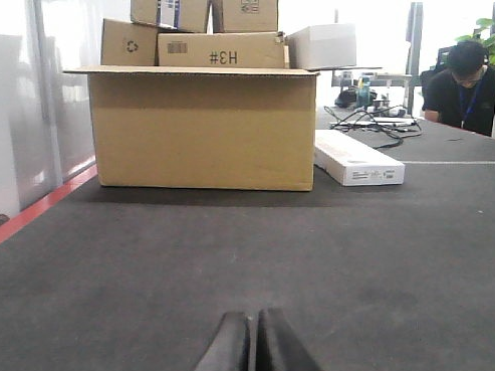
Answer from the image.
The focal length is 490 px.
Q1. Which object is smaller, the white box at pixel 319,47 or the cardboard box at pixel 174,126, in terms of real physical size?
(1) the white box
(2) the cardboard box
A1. 1

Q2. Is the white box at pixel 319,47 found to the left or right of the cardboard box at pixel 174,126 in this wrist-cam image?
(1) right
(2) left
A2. 1

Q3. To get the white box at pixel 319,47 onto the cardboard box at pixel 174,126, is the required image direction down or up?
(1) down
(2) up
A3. 1

